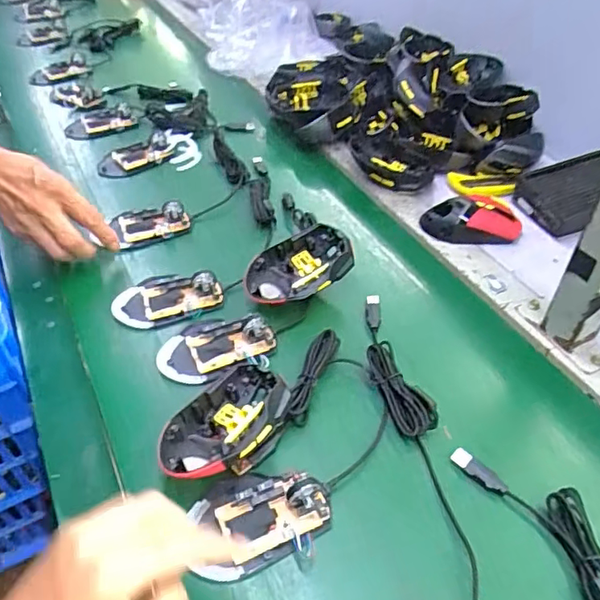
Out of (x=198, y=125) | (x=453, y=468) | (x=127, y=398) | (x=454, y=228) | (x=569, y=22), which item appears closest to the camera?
(x=453, y=468)

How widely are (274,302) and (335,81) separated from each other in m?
0.461

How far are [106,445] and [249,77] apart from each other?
75.6cm

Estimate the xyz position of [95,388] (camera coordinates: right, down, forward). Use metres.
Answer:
(-0.190, 0.082, 0.508)

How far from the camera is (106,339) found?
1.789ft

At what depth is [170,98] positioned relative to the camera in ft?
3.009

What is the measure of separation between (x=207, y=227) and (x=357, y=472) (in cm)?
36.0

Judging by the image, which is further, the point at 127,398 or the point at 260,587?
the point at 127,398

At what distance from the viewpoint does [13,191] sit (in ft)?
1.872

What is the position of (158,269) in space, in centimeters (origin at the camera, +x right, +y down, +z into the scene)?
(-16.4, -3.6, 63.2)

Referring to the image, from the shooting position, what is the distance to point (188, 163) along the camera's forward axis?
784 millimetres

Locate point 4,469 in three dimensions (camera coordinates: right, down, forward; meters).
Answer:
(-0.327, 0.187, 0.607)

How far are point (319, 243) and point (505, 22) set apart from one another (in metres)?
1.211

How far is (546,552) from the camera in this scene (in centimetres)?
39.8

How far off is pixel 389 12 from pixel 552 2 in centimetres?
42.1

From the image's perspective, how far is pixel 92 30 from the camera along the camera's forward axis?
111.8 cm

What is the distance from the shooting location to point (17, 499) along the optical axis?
0.645m

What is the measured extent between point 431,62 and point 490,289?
0.423m

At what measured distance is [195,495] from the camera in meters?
0.429

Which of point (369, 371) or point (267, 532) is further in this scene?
point (369, 371)

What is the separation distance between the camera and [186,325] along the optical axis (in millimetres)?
554

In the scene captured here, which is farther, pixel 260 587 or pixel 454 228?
pixel 454 228

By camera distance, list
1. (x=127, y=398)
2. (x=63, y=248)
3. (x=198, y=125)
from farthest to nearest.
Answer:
(x=198, y=125)
(x=63, y=248)
(x=127, y=398)
